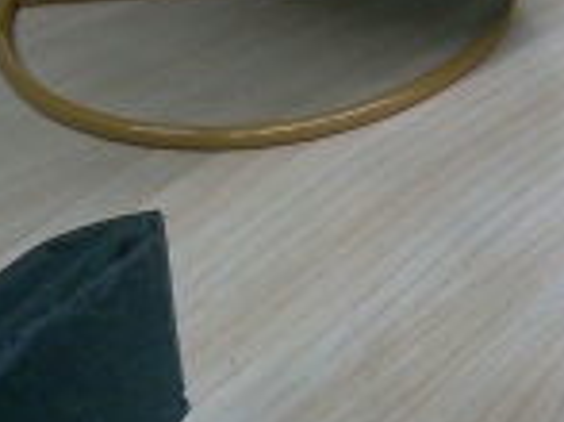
Prompt: Order the point at (28, 1) and the point at (477, 247) by distance to the camera: which is closest?
Response: The point at (477, 247)

Prompt: What's the distance from my viewpoint to the point at (343, 174)? Answer in inches.
Response: 8.1in

Prompt: Check: the point at (82, 117) nearer than 7.3in to camera?
Response: No

Prompt: What's the distance from my viewpoint to the point at (381, 182)? Answer in inches.
Response: 7.9in

Prompt: how far away is the point at (500, 32) from the camera in this shot
Answer in inches.
Response: 9.3in

